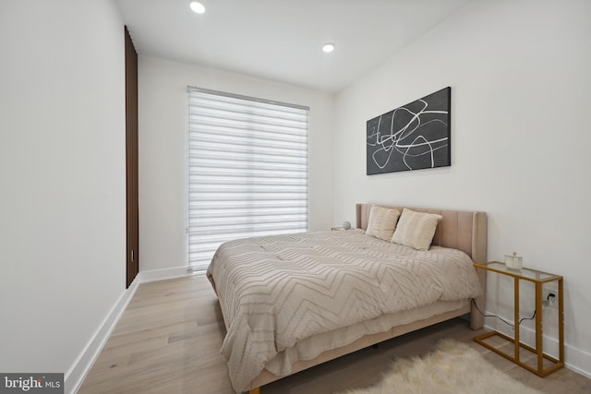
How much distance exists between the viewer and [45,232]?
1097mm

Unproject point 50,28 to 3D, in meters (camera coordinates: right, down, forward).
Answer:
(-1.23, -0.85, 1.15)

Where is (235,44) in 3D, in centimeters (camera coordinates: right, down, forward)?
(-70, -177, 266)

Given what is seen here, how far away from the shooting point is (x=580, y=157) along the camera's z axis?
1.47m

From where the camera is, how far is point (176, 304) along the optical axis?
234cm

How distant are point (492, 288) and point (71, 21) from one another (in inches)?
139

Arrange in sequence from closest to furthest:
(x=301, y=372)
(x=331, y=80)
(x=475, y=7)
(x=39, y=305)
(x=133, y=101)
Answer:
(x=39, y=305) → (x=301, y=372) → (x=475, y=7) → (x=133, y=101) → (x=331, y=80)

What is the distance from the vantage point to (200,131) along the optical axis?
3.20 meters

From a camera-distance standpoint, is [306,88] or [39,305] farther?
[306,88]

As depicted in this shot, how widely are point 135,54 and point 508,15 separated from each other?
3.79m

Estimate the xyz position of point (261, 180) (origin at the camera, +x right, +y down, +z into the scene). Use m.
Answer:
(-0.53, -0.26, 3.57)

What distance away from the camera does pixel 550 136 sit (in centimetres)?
160

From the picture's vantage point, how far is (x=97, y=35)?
170cm

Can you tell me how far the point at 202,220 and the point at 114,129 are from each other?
5.02 feet

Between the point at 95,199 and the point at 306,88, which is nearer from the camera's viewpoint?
the point at 95,199

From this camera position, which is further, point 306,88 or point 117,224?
point 306,88

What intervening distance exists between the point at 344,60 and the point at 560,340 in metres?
3.30

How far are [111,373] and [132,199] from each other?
68.2 inches

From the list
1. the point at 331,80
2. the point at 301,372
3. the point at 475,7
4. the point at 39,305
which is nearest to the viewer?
the point at 39,305

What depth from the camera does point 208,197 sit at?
3.25 m

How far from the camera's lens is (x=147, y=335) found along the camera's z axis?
71.6 inches

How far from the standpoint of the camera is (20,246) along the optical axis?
3.10 ft

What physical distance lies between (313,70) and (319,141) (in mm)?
1123
